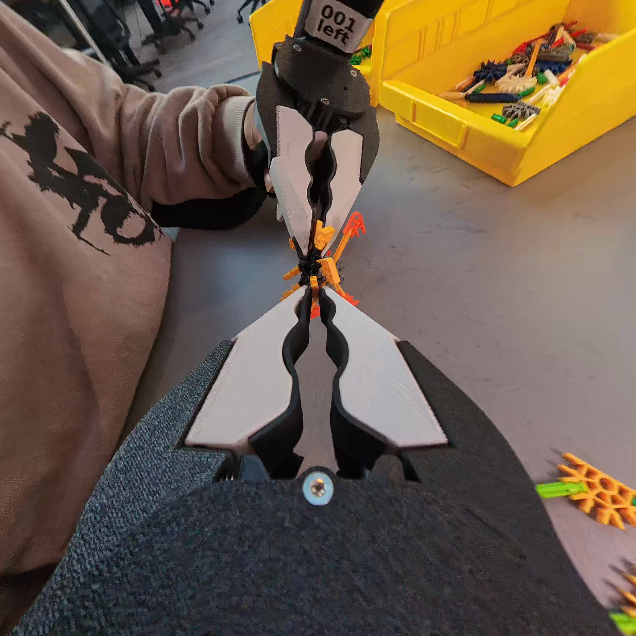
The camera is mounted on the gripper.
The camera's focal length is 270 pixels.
I'd like the distance from the camera to pixel (202, 34).

328 cm

I'd like the distance from the camera to the yellow plastic bin located at (458, 134).

26 cm

I'd like the distance from the camera to pixel (343, 402).

7 cm

I'd like the distance from the camera to pixel (599, 38).

33 cm

I'd like the distance from the camera to pixel (241, 309).

27 cm

I'd like the distance from the camera to pixel (629, 515).

14 cm

How far into the scene is pixel (503, 130), counting from the camera?

23 cm

How far would I have to move to get from pixel (244, 30) to the yellow plastic bin located at (458, 134) in a straight line?

414 cm

